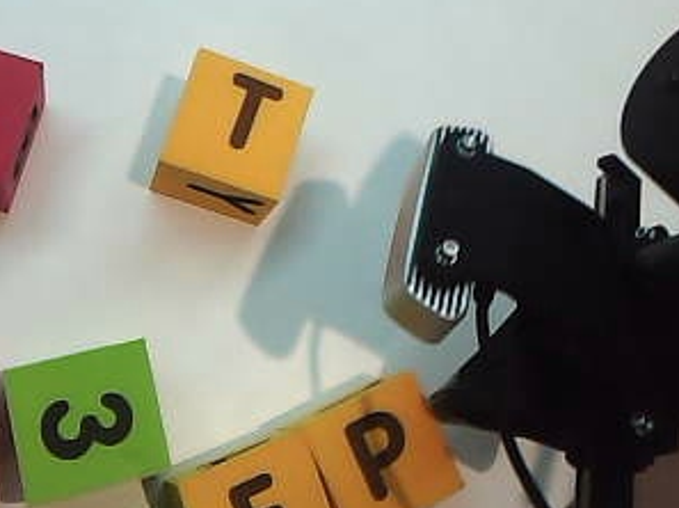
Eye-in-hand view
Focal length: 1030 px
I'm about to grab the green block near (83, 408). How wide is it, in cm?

5.0 centimetres

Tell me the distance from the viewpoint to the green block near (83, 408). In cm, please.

37.3 centimetres

